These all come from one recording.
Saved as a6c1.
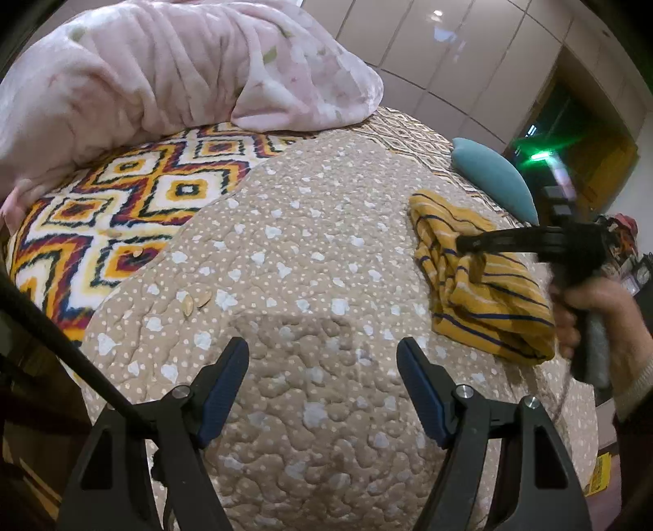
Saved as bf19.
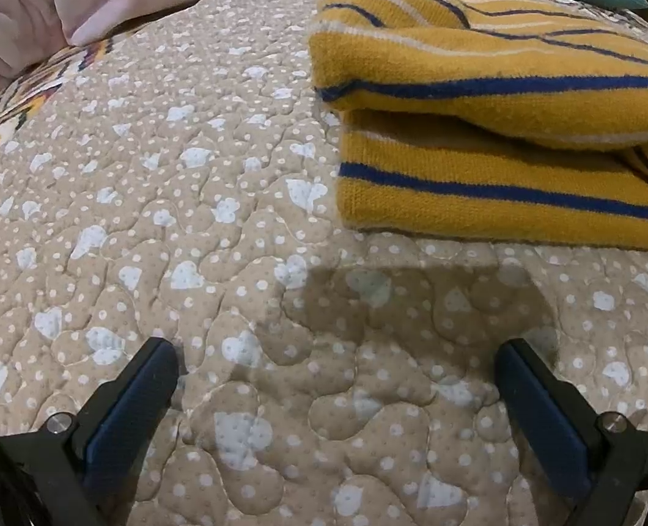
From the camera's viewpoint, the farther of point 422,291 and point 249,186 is point 249,186.
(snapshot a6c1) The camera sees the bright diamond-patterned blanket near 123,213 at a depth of 0.199 m.
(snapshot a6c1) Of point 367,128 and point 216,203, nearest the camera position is point 216,203.
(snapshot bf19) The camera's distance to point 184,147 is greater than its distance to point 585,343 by 0.071 m.
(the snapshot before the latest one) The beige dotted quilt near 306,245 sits 0.245 m from the camera.
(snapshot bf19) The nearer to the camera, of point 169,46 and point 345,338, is point 345,338.
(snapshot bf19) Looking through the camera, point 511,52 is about 0.093 m away.
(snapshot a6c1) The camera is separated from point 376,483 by 0.120 m.
